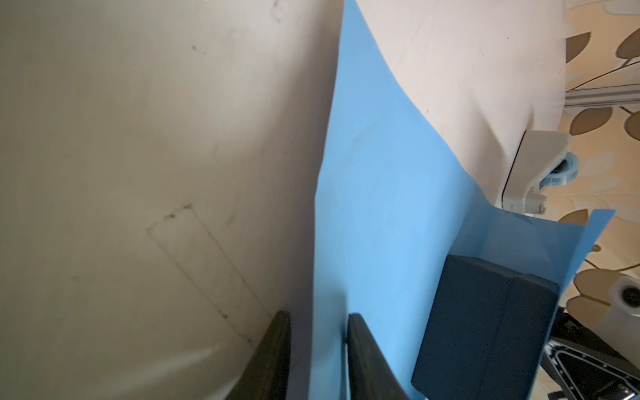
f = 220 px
L/R offset from the fingertips to the dark gift box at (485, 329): right by 14 cm
the dark gift box forward offset from the fingertips along the gripper's pointing direction: 6 cm
Cam-frame TCP up/down to face the dark gift box: down
